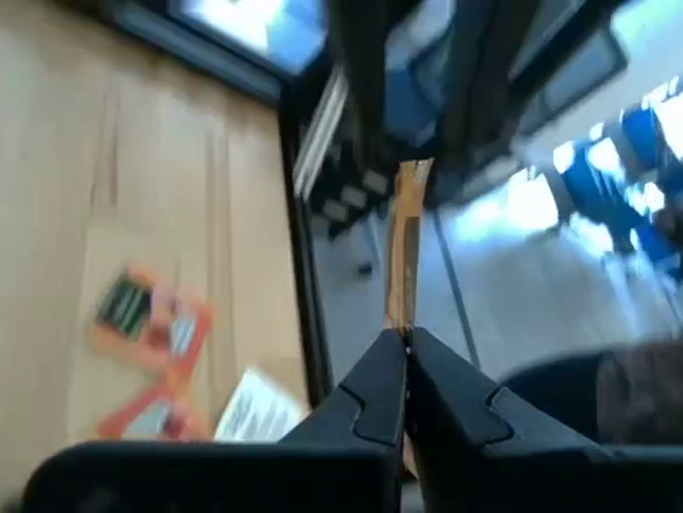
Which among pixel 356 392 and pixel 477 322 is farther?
pixel 477 322

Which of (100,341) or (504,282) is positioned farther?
(504,282)

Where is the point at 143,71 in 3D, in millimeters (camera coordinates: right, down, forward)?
(-188, -174, 440)

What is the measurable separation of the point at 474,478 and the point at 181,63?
50.8 centimetres

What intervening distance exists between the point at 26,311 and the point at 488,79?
0.990 feet

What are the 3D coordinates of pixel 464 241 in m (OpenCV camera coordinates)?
(0.694, -0.084, 2.586)

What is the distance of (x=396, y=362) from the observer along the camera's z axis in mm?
80

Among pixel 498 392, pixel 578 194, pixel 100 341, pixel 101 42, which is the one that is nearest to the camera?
pixel 498 392

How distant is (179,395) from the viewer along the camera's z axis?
1.087 ft

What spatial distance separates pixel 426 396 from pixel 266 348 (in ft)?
1.098

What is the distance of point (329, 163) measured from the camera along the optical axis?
0.632m

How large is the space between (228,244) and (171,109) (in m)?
0.144

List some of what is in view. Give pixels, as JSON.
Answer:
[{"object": "orange sachet", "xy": [406, 242]}]

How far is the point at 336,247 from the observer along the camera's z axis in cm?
181.8

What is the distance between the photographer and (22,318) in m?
0.285

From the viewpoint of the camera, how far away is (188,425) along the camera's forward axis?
32.5 centimetres

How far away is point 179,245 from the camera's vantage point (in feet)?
1.266

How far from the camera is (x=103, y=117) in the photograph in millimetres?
388
